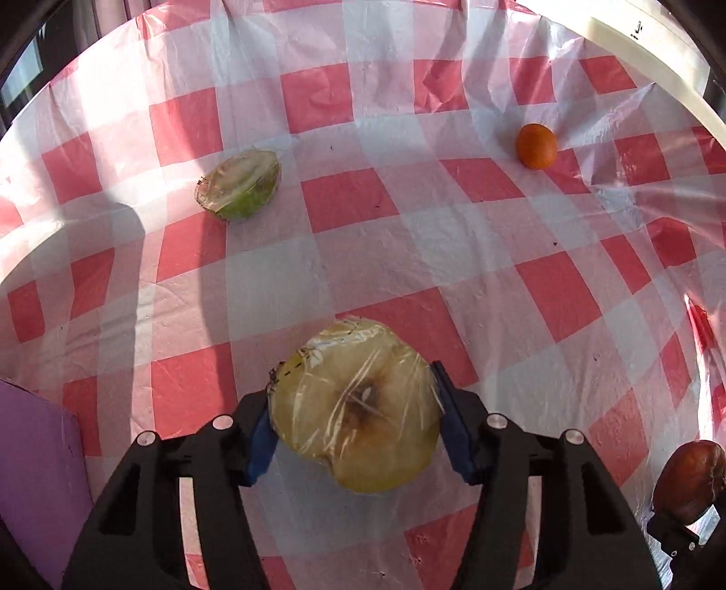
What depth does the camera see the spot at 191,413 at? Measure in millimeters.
Around 115mm
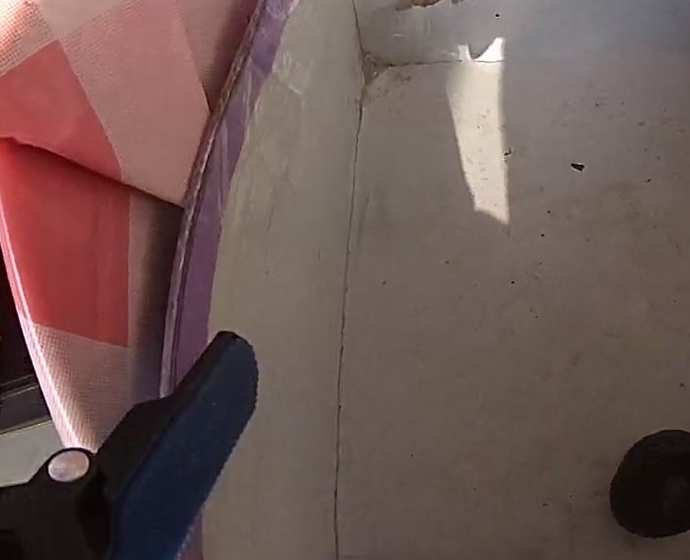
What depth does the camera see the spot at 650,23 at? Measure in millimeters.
Around 254mm
